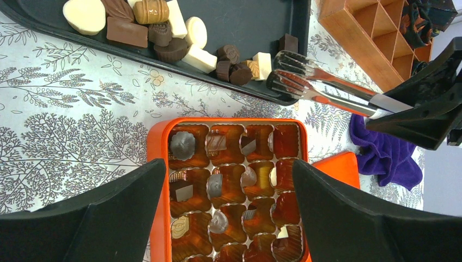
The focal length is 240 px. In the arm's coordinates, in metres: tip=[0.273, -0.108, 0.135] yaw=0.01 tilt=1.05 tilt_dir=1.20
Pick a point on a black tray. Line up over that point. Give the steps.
Black tray: at (247, 24)
Spot straight below the gripper: (171, 157)
Error right in the image ≈ 0.107 m
Error up in the image ≈ 0.178 m
Image right, in the arm's axes = (cos(yaw), sin(yaw)) = (cos(0.01), sin(0.01)) = (1.000, 0.010)
Image up, in the arm's axes = (-sin(yaw), cos(yaw)) = (-0.010, 1.000)
Move = error right × image right + error up × image up = 0.107 × (1.000, 0.010) + 0.178 × (-0.010, 1.000) = (0.105, 0.179) m
Goal = tip + move = (0.273, -0.108) + (0.105, 0.179) = (0.378, 0.071) m
Length of the move = √(0.105² + 0.179²) = 0.208 m
Lined up already (within 0.02 m)? 0.208 ≥ 0.02, so no
